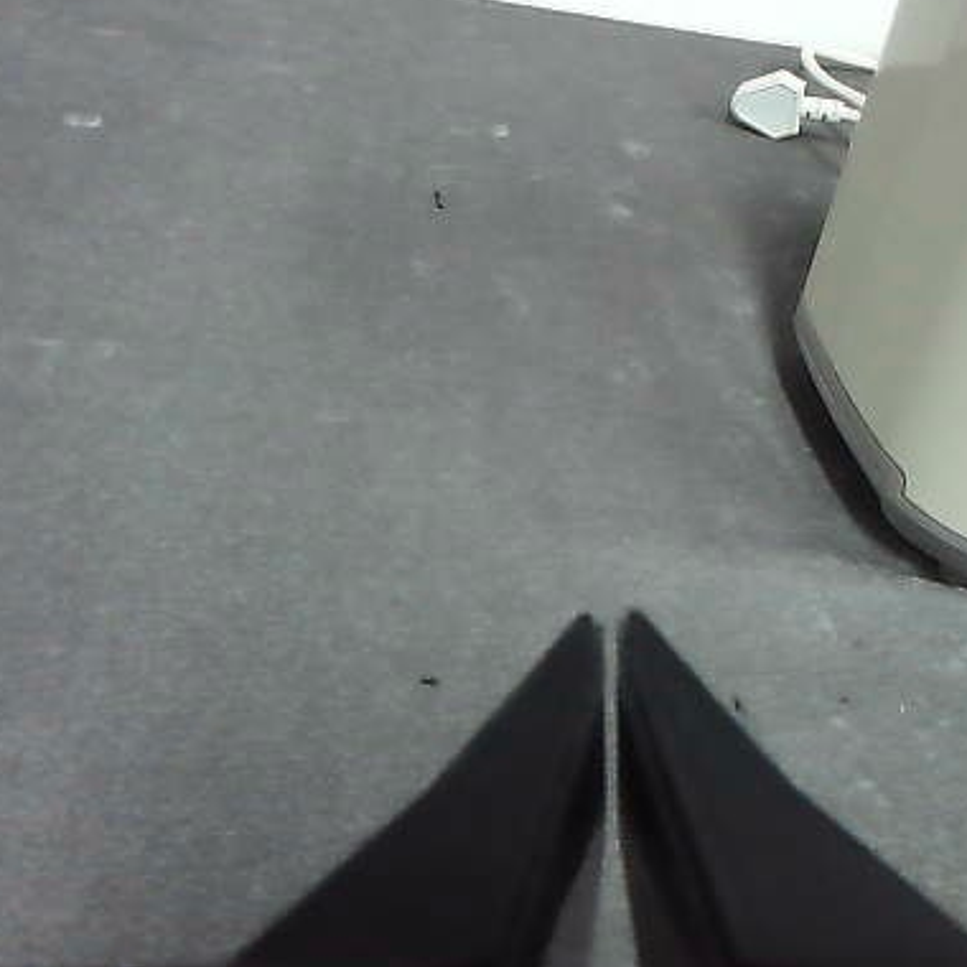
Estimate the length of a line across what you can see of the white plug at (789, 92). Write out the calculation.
Actual span ≈ 3.1 cm
Opposite edges: (784, 71), (799, 131)
Apparent span = √((799 − 784)² + (131 − 71)²) = 62 px
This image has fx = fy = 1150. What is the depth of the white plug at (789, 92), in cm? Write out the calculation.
Distance from the camera = focal length × actual span / apparent span = 1150 × 3.1 / 62 = 57.5 cm
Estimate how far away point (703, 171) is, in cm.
55.4
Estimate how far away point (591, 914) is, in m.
0.229
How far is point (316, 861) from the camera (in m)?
0.227
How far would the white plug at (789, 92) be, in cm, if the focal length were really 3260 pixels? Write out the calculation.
Distance from the camera = focal length × actual span / apparent span = 3260 × 3.1 / 62 = 163.0 cm
